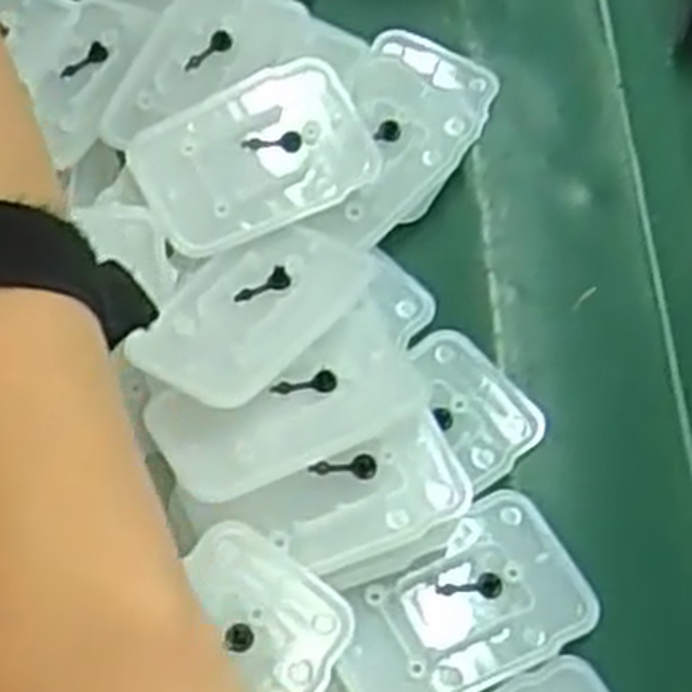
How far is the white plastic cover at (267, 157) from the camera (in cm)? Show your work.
Endpoints: (150, 210), (357, 109)
Actual size ≈ 6.7 cm
Apparent size = √((357 - 150)² + (210 - 109)²) = 230 px
Focal length ≈ 1190 px
Depth = focal length · actual size / apparent size = 1190 · 6.7 / 230 = 34.7 cm
